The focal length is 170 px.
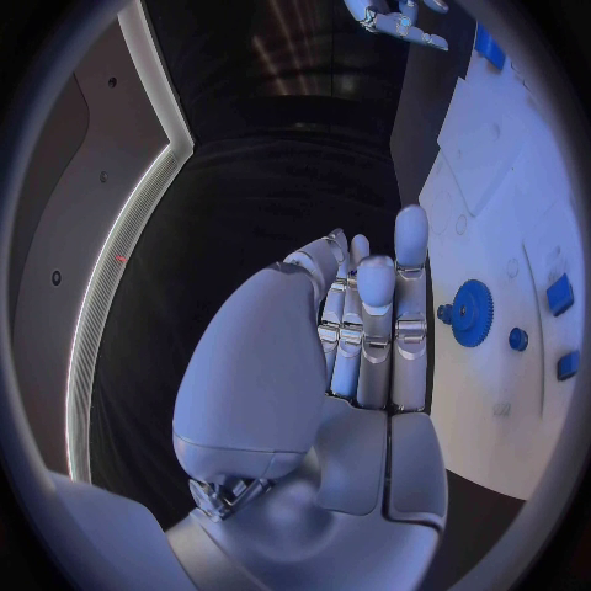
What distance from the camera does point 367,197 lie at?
2.532 feet

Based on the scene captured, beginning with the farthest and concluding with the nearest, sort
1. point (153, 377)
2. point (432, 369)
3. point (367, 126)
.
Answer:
point (367, 126) > point (153, 377) > point (432, 369)

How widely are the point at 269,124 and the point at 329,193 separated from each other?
2.362ft

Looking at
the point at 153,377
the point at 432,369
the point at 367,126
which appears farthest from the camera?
the point at 367,126

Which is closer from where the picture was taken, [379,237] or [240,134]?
[379,237]

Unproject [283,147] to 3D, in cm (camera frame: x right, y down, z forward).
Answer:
(-9.5, -78.2, 93.1)

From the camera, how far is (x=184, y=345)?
0.642m

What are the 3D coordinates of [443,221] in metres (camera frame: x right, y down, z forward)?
(0.237, -0.099, 0.202)

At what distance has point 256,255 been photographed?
723 mm

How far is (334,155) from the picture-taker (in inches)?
34.27

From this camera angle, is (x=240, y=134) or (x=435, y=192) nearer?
(x=435, y=192)

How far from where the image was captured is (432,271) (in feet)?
0.744

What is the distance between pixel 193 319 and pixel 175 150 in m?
1.203

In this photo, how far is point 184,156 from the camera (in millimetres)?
1025

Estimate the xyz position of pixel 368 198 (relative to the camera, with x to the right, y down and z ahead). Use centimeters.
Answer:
(36.3, -40.5, 76.9)

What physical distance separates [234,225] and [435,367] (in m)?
0.873

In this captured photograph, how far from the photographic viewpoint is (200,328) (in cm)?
65.6

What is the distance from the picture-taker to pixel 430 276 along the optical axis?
0.761 ft

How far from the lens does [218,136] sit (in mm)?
1064

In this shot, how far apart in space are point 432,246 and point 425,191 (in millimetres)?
108

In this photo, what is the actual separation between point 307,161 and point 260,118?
0.525 metres

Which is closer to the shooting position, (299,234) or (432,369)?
(432,369)

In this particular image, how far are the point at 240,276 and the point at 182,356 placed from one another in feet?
1.301
